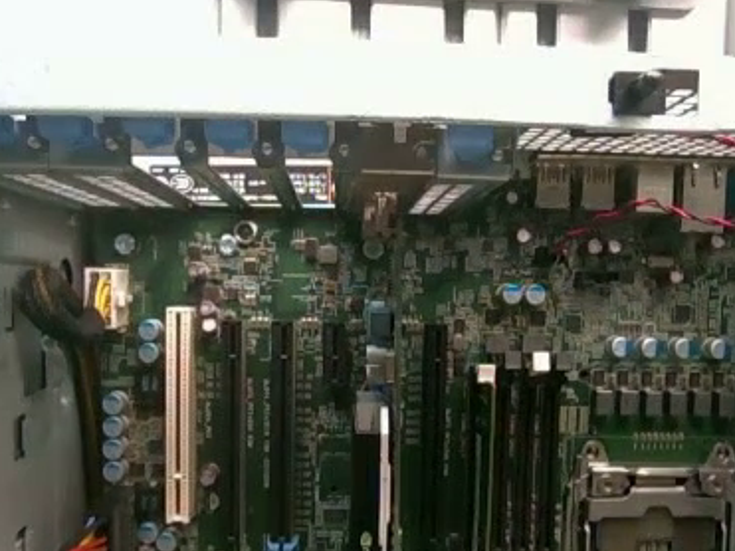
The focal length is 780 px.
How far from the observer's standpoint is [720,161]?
0.956 feet

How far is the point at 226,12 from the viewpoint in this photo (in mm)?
339

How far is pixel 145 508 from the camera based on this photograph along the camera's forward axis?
30.8 cm

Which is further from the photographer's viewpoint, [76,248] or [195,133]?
[76,248]

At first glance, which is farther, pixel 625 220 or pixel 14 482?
pixel 625 220

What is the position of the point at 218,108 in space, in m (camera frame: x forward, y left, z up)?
(0.169, 0.031, 0.035)

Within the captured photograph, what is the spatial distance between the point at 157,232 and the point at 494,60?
18.6cm

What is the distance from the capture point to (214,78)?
169mm

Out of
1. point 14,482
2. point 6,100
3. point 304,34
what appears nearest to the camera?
point 6,100

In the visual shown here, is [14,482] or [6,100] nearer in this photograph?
[6,100]

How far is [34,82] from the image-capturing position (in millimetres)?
167

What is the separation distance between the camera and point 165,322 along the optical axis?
31.5 centimetres

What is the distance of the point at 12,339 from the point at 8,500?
0.05 meters

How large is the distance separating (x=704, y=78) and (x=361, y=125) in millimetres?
83

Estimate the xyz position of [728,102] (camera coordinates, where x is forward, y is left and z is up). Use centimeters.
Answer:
(17.4, -7.8, 3.8)

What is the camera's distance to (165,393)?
314 mm

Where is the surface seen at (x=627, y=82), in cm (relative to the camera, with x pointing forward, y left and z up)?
(17.2, -5.6, 4.1)

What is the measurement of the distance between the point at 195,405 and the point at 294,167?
137mm

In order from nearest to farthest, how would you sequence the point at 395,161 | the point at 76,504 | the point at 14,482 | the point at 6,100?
the point at 6,100 < the point at 395,161 < the point at 14,482 < the point at 76,504

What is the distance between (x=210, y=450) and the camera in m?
0.31

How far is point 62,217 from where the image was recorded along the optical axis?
0.29m
